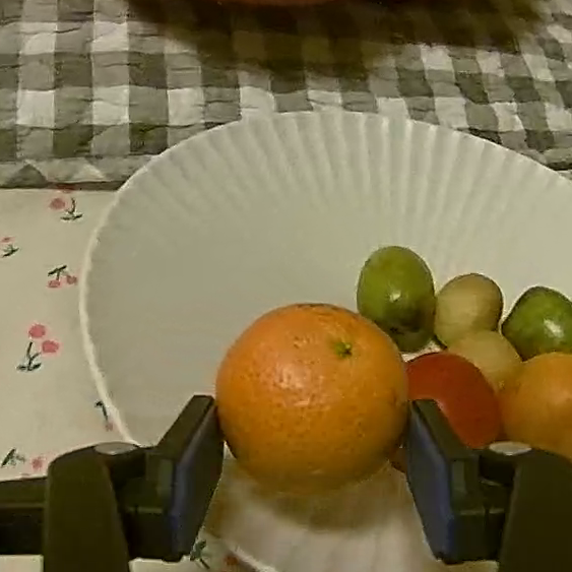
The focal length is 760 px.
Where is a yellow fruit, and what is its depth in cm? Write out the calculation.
Position in the image: (310, 386)
Edges: (215, 398), (406, 398)
Span in pixels = 406 − 215 = 191 px
Physical span ≈ 3.6 cm
Distance from the camera = focal length × physical span ÷ span in pixels = 760 × 3.6 ÷ 191 = 14.3 cm
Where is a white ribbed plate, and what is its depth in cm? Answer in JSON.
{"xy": [253, 216], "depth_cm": 25.5}
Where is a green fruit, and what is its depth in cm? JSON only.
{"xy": [541, 322], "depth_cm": 23.2}
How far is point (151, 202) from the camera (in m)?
0.23
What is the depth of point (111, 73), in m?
0.29
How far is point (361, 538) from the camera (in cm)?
16.9
